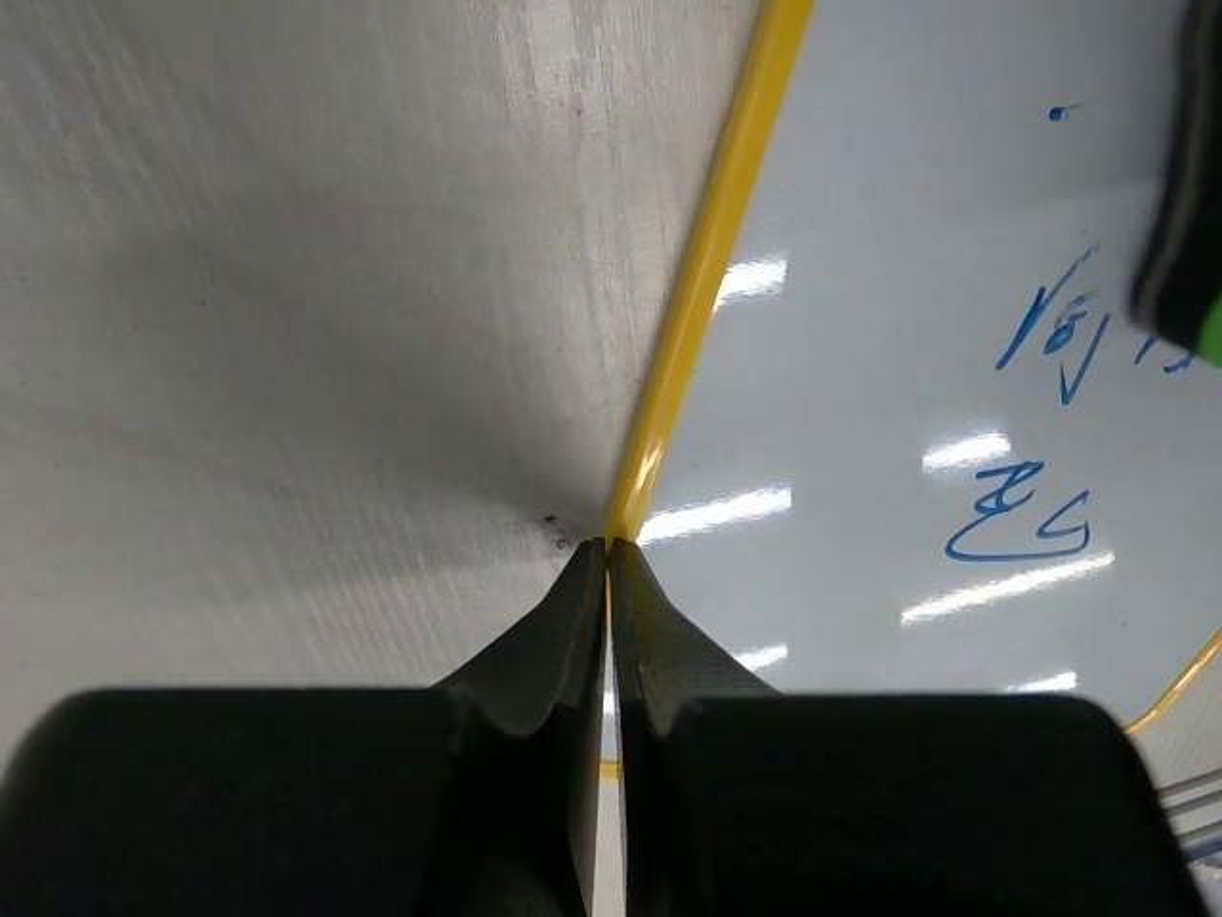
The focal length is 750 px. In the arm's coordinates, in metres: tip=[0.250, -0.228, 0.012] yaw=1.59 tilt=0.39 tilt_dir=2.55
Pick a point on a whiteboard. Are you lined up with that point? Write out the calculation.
Whiteboard: pixel (944, 478)
Where the gripper would land: (600, 538)
Error right in the picture ≈ 0.079 m
Error up in the picture ≈ 0.003 m
Picture right, in the arm's axes = (cos(yaw), sin(yaw)) = (cos(1.59), sin(1.59)) = (-0.019, 1.000)
Picture up, in the arm's axes = (-sin(yaw), cos(yaw)) = (-1.000, -0.019)
Move = error right × picture right + error up × picture up = 0.079 × (-0.019, 1.000) + 0.003 × (-1.000, -0.019) = (-0.005, 0.079) m
Target = tip + move = (0.250, -0.228) + (-0.005, 0.079) = (0.245, -0.149) m
Distance to move = √((-0.005)² + 0.079²) = 0.079 m
Lined up (within 0.02 m)? 0.079 ≥ 0.02, so no
